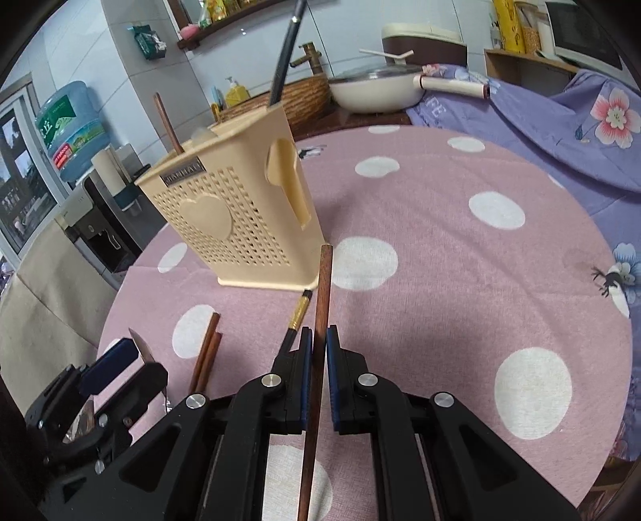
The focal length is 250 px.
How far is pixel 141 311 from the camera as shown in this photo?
0.298 m

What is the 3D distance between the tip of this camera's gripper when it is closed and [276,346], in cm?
8.5

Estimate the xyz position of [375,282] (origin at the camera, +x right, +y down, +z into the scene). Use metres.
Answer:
(0.048, 0.011, 0.212)

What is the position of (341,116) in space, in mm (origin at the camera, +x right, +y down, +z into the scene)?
(64, -456, 628)

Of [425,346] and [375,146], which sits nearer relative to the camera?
[425,346]

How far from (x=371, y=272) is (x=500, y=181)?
235 millimetres

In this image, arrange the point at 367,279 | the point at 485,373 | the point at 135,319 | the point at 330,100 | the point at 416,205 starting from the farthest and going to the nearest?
the point at 330,100, the point at 135,319, the point at 416,205, the point at 367,279, the point at 485,373

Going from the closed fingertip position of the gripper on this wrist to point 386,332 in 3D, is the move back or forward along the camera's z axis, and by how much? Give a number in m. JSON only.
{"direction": "forward", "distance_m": 0.050}

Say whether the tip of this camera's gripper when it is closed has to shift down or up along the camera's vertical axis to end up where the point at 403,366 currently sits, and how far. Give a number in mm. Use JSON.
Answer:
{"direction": "down", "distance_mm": 31}

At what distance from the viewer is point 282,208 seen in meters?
0.169

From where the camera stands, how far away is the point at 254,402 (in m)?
0.067

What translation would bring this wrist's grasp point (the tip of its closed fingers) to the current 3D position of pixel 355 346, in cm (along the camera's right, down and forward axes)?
(2.6, 2.1, 5.0)

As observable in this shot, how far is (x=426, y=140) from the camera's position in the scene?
14.91 inches

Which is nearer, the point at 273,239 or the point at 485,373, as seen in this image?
the point at 485,373

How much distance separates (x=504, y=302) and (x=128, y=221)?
101.1 centimetres

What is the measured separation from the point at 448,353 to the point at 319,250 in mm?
146

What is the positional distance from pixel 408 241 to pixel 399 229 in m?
0.021

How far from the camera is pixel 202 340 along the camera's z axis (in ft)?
0.748

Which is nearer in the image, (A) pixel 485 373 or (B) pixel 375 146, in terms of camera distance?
(A) pixel 485 373

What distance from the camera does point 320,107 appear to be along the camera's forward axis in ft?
2.106

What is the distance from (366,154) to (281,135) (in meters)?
0.282

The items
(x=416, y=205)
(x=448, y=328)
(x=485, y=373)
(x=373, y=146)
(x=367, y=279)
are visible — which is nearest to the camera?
(x=485, y=373)

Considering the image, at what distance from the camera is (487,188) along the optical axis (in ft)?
0.813

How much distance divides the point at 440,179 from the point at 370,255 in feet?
0.536

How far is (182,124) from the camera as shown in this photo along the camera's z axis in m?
0.748

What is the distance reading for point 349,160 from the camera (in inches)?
15.43

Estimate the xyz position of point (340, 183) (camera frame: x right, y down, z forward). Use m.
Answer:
(0.030, -0.126, 0.345)
